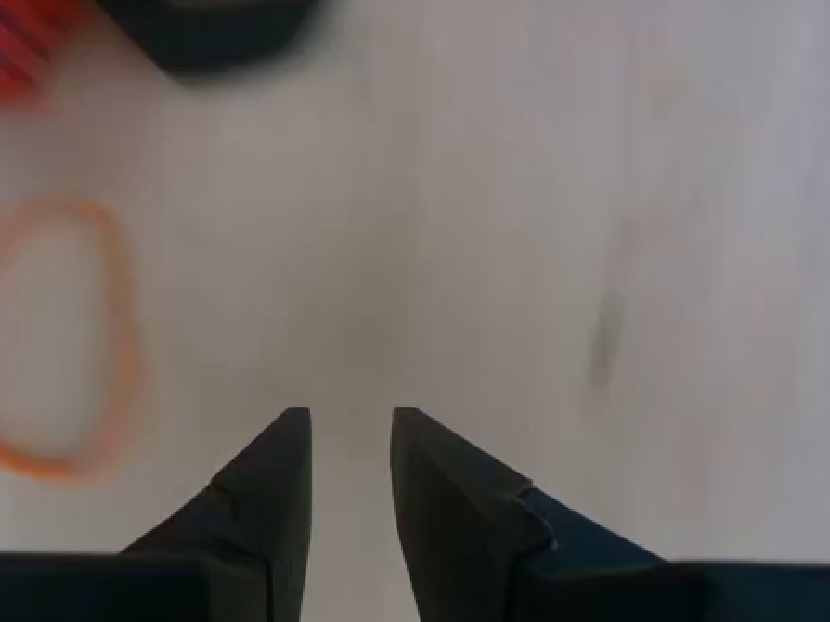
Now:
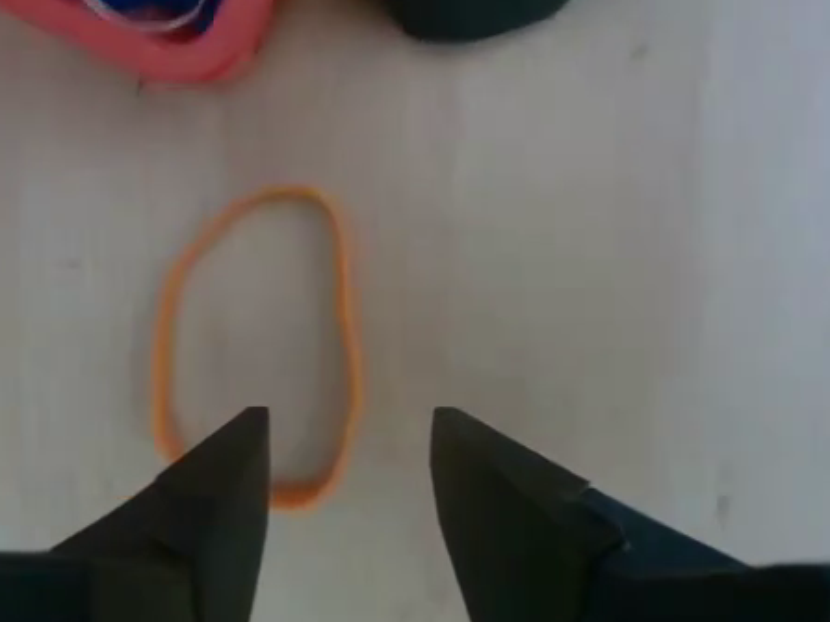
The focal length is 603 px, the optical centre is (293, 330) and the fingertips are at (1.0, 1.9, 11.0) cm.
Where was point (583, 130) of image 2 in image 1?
[318, 154]
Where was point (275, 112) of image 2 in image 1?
[56, 134]
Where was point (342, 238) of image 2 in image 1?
[120, 246]
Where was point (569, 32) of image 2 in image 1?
[303, 68]
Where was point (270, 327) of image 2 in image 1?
[57, 327]
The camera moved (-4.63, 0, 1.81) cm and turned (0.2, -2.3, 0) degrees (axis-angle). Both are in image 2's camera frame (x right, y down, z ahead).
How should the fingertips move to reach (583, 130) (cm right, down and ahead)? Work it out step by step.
In image 1: (318, 154)
Lens distortion: small
Corrected for the turn = (318, 154) rotated by (-0.2, 2.3, 0) degrees = (342, 156)
Shift in x = 342 - 583 = -241 px
Pixels from centre = 342 - 293 = 49 px
Depth = (focal length * move right - pixels from centre * move ahead) / shift = (603 * (-4.63) - 49 * 1.81) / (-241) = (-2791.89 - 88.69) / (-241) = -2880.58 / (-241) = 12.0 cm
Right of the camera = (x - centre x) * depth / focal length = (583 - 293) * 12.0 / 603 = 5.8 cm
Down from the camera = (y - centre y) * depth / focal length = (130 - 330) * 12.0 / 603 = -4.0 cm
From the fingertips = (right, down, depth) - fingertips = (5.8, -4.0, 12.0) - (1.0, 1.9, 11.0) = (4.8, -5.9, 1.0) cm
Between the fingers? no
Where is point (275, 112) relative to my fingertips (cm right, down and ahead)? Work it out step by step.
In image 1: (56, 134)
Lens distortion: small
Corrected for the turn = (56, 134) rotated by (-0.2, 2.3, 0) degrees = (84, 139)
Shift in x = 84 - 275 = -191 px
Pixels from centre = 84 - 293 = -209 px
Depth = (focal length * move right - pixels from centre * move ahead) / shift = (603 * (-4.63) - (-209) * 1.81) / (-191) = (-2791.89 - (-378.29)) / (-191) = -2413.6 / (-191) = 12.6 cm
Right of the camera = (x - centre x) * depth / focal length = (275 - 293) * 12.6 / 603 = -0.4 cm
Down from the camera = (y - centre y) * depth / focal length = (112 - 330) * 12.6 / 603 = -4.6 cm
From the fingertips = (right, down, depth) - fingertips = (-0.4, -4.6, 12.6) - (1.0, 1.9, 11.0) = (-1.4, -6.5, 1.6) cm
Between the fingers? no
